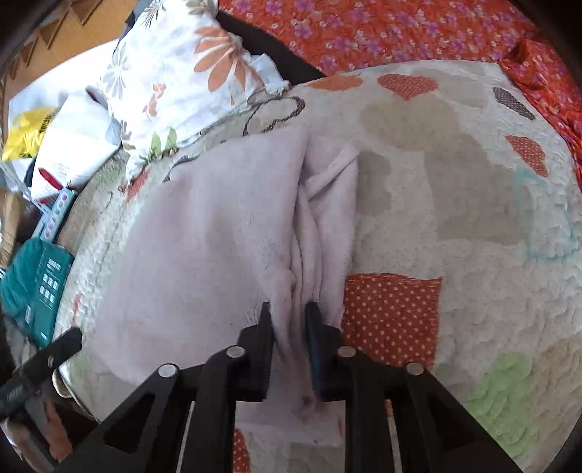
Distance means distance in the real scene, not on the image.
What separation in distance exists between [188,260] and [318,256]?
0.300 ft

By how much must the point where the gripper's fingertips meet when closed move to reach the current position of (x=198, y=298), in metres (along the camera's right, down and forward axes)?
(-0.058, -0.006, 0.004)

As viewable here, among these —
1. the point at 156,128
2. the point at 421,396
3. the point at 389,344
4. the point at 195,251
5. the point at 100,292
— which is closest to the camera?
the point at 421,396

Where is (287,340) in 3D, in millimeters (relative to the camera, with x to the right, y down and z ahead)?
(0, 44, 105)

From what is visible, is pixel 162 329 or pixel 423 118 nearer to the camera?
pixel 162 329

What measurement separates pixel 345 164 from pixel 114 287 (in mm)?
238

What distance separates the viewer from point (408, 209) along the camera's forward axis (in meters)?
0.149

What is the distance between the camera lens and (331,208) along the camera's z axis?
0.480 feet

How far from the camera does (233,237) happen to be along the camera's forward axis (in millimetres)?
146

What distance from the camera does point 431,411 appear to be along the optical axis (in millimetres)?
48

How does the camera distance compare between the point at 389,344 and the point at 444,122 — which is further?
the point at 444,122

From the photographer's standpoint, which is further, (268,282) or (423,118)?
(423,118)

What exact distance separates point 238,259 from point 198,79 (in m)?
0.354

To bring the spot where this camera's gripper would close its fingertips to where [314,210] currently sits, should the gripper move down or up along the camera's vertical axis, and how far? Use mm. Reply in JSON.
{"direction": "up", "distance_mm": 64}

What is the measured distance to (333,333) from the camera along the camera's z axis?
91mm

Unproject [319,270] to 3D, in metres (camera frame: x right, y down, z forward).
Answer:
(0.019, 0.012, 0.129)

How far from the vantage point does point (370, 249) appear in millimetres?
148

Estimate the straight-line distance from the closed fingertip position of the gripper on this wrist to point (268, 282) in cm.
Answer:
2.4

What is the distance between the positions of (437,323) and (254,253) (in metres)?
0.120

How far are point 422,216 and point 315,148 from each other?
104mm

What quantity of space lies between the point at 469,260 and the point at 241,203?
0.549ft

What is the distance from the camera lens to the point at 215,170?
205 millimetres

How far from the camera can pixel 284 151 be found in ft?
0.582

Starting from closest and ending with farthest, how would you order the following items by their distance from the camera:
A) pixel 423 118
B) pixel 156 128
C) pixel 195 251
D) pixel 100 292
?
pixel 195 251
pixel 423 118
pixel 100 292
pixel 156 128

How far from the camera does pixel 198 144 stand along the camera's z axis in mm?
344

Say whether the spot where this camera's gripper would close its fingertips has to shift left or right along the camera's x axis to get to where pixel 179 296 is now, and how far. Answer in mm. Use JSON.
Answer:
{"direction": "left", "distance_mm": 75}

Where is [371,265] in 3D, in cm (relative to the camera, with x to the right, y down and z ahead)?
(5.6, 1.0, 14.3)
